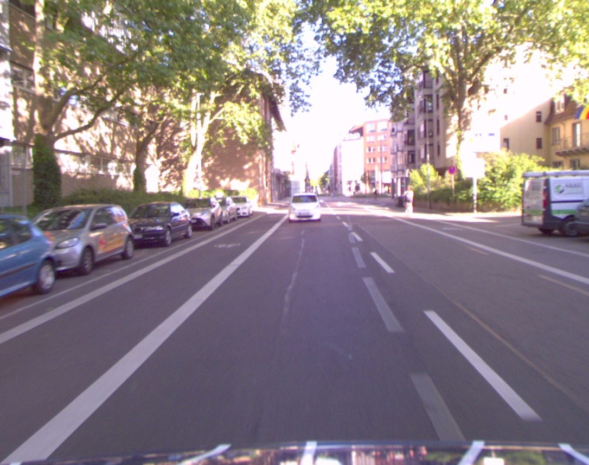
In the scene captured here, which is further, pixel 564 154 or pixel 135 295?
pixel 564 154

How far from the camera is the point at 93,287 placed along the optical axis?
959 centimetres

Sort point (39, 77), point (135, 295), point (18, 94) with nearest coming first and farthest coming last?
point (135, 295) → point (39, 77) → point (18, 94)

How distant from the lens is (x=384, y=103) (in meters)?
46.7

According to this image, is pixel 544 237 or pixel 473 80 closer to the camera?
pixel 544 237

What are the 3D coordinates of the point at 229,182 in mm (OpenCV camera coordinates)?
(-6311, -4999, 48767)

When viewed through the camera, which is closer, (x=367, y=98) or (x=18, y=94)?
(x=18, y=94)

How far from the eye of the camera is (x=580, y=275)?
9.32 meters

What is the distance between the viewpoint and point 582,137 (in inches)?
1561

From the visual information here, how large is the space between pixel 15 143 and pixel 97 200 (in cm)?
515

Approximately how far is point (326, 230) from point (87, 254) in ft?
36.7

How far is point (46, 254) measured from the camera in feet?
28.1

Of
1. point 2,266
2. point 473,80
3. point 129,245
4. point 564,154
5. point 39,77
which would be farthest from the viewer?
point 564,154

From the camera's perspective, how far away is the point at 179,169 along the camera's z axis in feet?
160

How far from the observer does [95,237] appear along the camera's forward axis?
11.1 m

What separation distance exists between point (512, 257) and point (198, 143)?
31534 millimetres

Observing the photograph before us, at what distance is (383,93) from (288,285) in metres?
40.5

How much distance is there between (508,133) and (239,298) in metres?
45.9

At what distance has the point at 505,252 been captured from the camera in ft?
41.0

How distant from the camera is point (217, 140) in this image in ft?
148

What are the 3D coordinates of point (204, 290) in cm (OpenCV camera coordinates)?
(-155, 98, 878)

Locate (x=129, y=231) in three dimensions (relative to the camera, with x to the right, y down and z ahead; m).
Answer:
(-4.25, -0.06, 12.98)

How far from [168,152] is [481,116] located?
102 feet
